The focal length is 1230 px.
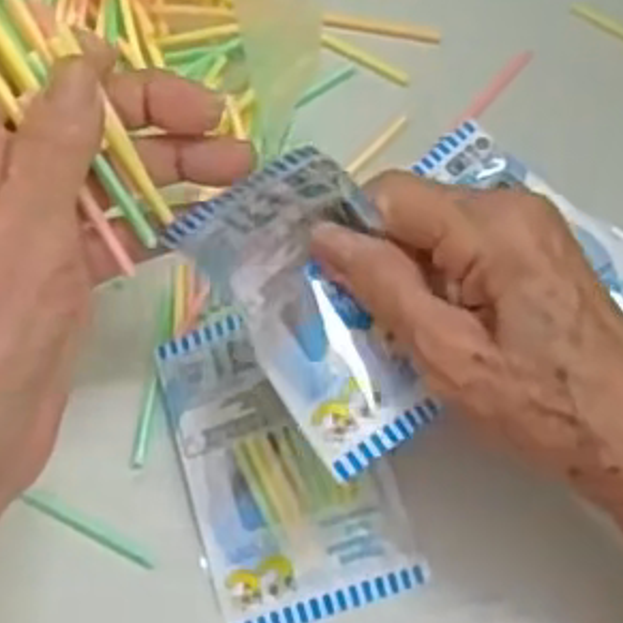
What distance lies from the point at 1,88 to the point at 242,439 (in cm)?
14.7

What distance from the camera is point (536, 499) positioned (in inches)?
15.95

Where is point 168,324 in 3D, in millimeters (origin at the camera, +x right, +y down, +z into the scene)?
(-52, 4, 443)

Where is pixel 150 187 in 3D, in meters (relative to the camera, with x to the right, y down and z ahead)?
(-0.048, -0.037, 0.363)

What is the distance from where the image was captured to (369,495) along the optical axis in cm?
40.9

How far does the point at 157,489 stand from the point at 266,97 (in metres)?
0.150

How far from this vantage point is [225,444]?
41.9 centimetres

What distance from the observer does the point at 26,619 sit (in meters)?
0.404

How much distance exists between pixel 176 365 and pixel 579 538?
5.76 inches

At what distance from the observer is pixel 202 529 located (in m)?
0.412

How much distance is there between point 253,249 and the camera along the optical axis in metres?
0.384

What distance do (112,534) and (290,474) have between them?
62 millimetres

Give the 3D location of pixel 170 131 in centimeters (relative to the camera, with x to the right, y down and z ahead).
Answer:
(-4.2, -5.3, 36.1)

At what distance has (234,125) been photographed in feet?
1.515

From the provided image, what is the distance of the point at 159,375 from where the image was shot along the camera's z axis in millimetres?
430

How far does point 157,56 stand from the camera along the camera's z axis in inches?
18.64

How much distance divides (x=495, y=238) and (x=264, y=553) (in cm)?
13.9

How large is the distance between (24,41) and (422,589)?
0.211 m
